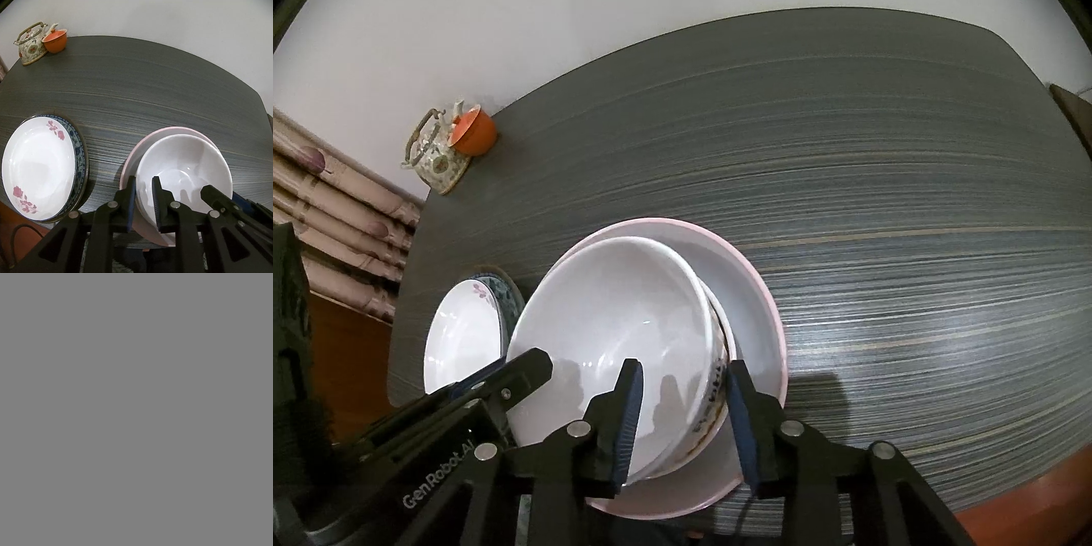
The distance from the camera to point (139, 97) comes out to 26 centimetres.
The z-distance from the camera to point (164, 73) is 30 centimetres.
Taking depth into account, point (164, 73) and point (189, 94) are 8 centimetres apart.
Compared with point (251, 154), point (201, 42) is farther from the lens by 7 centimetres.
Measured from the camera, point (88, 42) is 33 centimetres away.
Between point (251, 154) and point (201, 42), the distance is 41 centimetres.
Point (189, 94) is at a depth of 29 centimetres.
Relative to the camera, point (158, 77) sits at a depth of 29 centimetres.
